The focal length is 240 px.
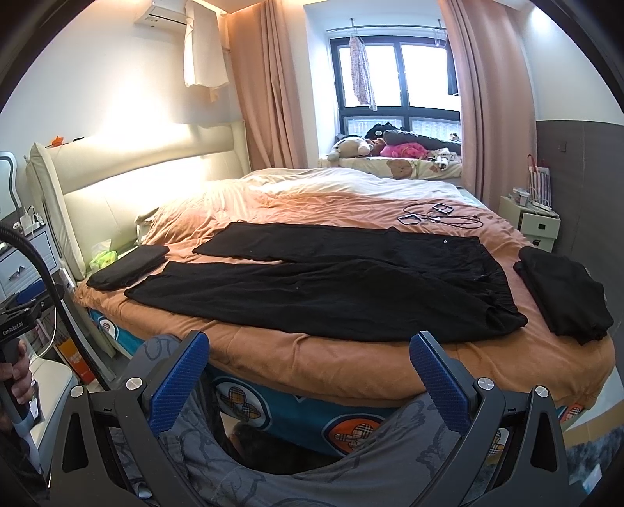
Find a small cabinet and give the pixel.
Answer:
[530, 222]

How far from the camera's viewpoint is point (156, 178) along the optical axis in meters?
0.985

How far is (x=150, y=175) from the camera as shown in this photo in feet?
3.107

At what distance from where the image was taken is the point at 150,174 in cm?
94.7
